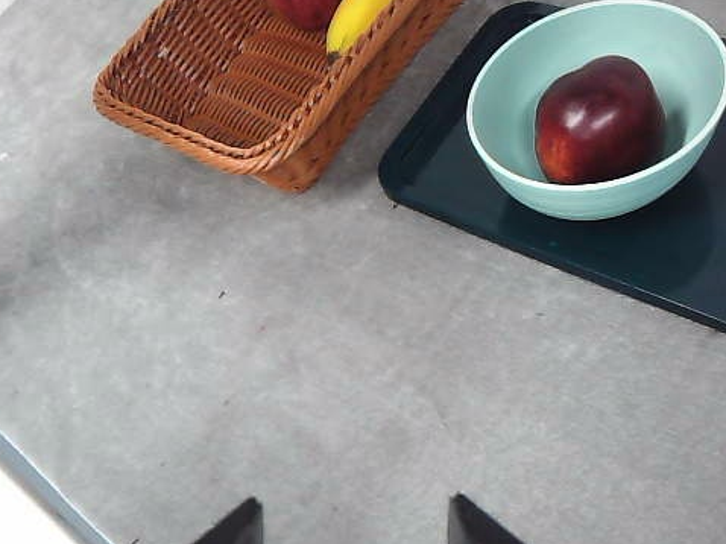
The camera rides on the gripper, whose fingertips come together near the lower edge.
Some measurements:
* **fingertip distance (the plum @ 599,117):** 0.272 m
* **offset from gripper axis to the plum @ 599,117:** right by 0.116 m; up by 0.059 m
